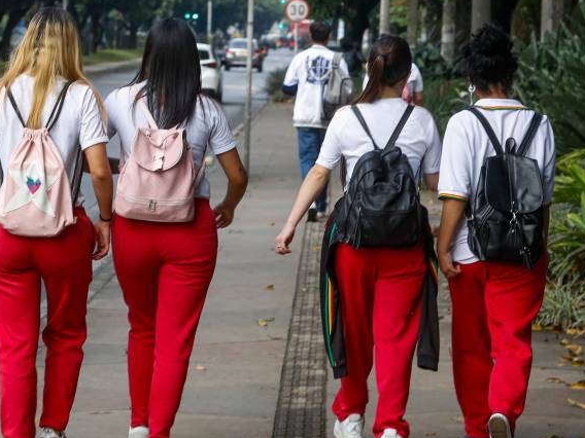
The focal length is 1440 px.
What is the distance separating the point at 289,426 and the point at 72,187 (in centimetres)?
163

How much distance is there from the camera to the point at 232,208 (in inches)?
230

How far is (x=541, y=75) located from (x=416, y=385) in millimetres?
6136

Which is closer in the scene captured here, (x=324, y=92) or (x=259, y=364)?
(x=259, y=364)

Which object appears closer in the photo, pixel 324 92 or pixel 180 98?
pixel 180 98

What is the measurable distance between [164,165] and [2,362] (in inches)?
38.3

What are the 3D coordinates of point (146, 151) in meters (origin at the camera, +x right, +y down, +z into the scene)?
(-0.55, -0.25, 5.38)

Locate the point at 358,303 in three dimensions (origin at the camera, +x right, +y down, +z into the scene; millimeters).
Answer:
(265, 339, 5727)

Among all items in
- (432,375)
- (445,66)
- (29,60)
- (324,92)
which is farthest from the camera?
(445,66)

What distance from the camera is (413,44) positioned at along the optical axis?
32307mm

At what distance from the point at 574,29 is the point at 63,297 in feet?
36.2

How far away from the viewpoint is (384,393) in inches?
222

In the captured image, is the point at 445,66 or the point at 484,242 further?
the point at 445,66

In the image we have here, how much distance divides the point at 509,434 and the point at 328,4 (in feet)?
131

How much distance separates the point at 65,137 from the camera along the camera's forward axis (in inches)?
211

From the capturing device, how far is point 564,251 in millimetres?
8893

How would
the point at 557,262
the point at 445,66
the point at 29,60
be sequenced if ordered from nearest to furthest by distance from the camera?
the point at 29,60 < the point at 557,262 < the point at 445,66

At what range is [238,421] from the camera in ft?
21.1

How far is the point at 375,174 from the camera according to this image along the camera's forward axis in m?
5.49

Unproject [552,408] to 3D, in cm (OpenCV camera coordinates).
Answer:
(118, 86, 654)

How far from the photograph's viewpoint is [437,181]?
18.9 ft

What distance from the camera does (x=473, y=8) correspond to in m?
17.4

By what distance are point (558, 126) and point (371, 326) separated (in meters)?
5.36
